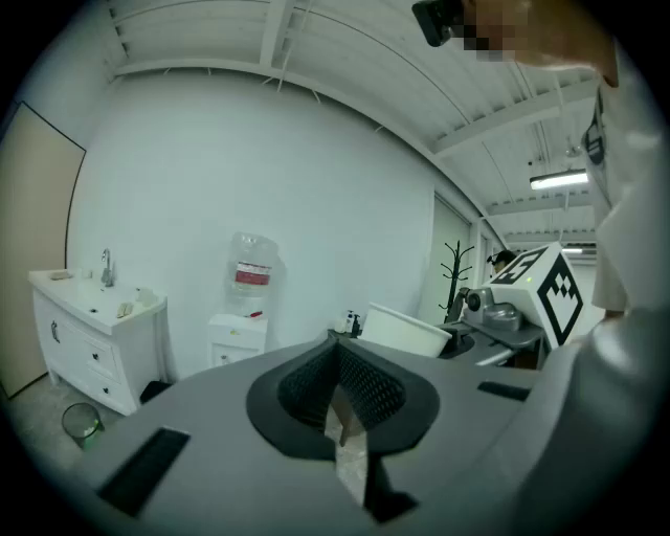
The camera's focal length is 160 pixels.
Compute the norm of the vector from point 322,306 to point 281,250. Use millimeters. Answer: Roughly 527 mm in a straight line.
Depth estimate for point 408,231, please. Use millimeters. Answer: The depth is 1594 mm.
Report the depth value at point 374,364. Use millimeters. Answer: I'd say 74 mm.
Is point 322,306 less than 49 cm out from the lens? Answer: No.
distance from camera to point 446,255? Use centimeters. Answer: Approximately 216.3 cm.
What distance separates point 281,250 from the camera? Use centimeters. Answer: It's roughly 106.9 cm from the lens.
